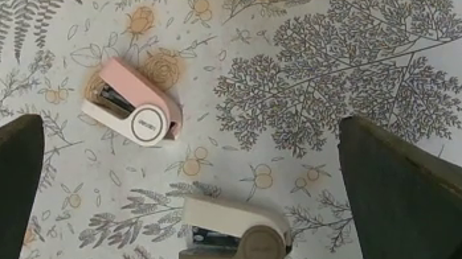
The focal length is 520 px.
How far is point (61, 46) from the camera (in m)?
0.382
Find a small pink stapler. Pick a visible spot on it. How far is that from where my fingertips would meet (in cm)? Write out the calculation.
Where the fingertips would meet: pixel (190, 127), depth: about 14.9 cm
Small pink stapler: pixel (130, 106), depth: about 33.4 cm
Ahead = object depth - fingertip depth = 33.4 - 14.9 = 18.5 cm
Right of the fingertips: about -3.9 cm
Down from the fingertips: about 1.0 cm
Straight-line distance = sqrt(ahead^2 + right^2 + down^2) = sqrt(18.5^2 + (-3.9)^2 + 1.0^2) = 18.9 cm
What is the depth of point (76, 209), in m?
0.358
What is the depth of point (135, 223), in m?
0.342
